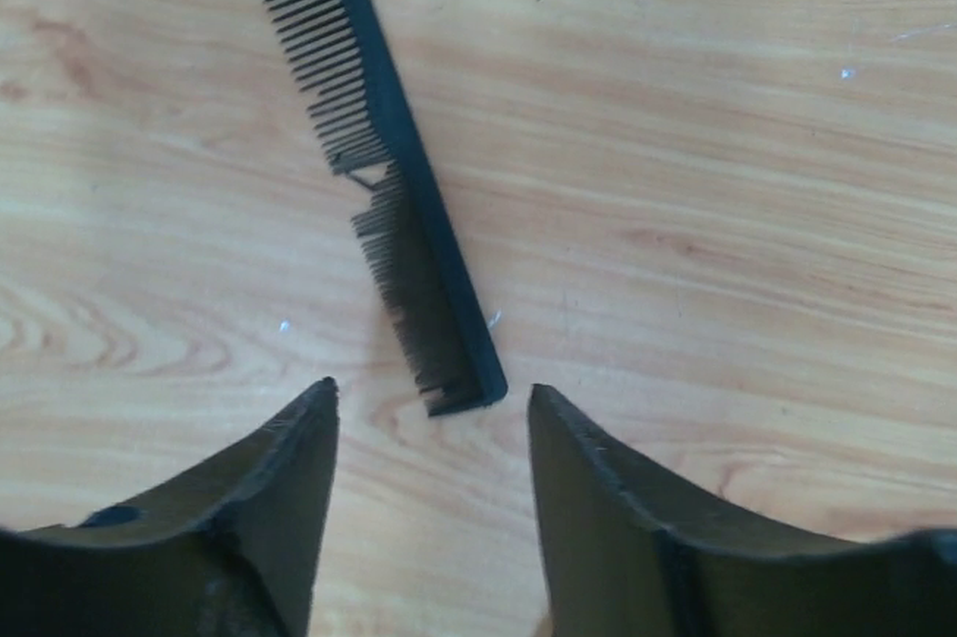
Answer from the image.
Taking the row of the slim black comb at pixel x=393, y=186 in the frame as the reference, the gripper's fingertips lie below it.
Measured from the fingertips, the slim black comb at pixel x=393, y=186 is 0.07 meters away.
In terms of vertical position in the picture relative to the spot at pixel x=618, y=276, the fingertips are further down.
